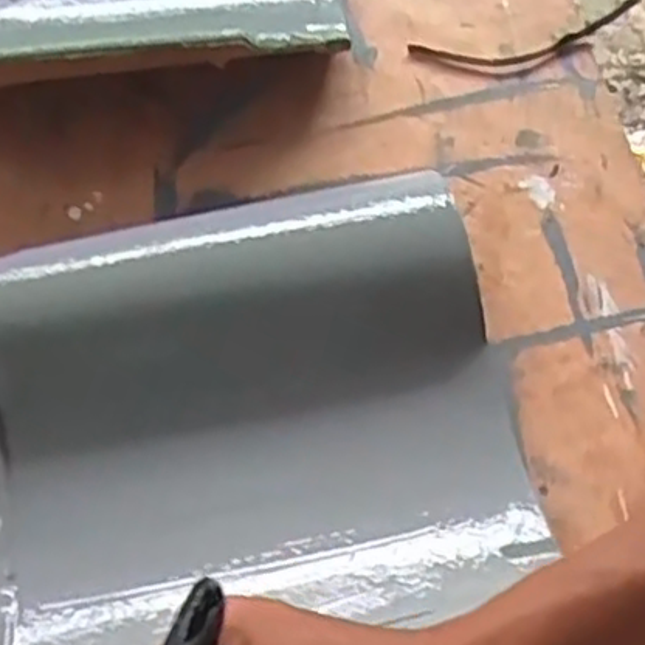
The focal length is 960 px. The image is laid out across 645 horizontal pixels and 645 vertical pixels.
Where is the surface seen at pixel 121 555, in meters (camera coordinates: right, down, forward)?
(-0.107, 0.125, 0.524)

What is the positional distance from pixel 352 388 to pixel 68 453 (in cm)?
16.2

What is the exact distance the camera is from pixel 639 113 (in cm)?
162.5

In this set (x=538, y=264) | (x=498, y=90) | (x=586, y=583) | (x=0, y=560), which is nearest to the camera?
(x=586, y=583)

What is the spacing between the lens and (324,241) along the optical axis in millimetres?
558

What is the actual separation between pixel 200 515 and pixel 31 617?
0.321 feet

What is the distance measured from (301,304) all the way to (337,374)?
0.044 m

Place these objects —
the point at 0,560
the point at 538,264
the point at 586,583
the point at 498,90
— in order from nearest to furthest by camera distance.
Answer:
the point at 586,583 → the point at 0,560 → the point at 538,264 → the point at 498,90

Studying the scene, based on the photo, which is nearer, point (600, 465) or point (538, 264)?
point (600, 465)

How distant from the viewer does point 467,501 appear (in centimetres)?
53.4

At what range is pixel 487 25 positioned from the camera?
2.329ft

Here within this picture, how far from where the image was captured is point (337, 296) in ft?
1.811

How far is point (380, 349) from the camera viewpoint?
55.1 centimetres

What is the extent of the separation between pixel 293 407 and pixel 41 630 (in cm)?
17.2

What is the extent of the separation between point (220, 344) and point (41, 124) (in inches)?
10.01

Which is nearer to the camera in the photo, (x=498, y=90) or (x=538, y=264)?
(x=538, y=264)

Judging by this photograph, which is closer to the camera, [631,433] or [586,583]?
[586,583]

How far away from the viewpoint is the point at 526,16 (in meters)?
0.717

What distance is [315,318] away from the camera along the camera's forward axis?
0.549 metres

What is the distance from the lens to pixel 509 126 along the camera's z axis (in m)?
0.657

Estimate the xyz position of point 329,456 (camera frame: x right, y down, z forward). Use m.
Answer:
(0.004, 0.076, 0.544)

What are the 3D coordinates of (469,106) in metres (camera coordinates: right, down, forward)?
(0.104, -0.154, 0.680)

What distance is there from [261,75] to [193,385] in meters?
0.253
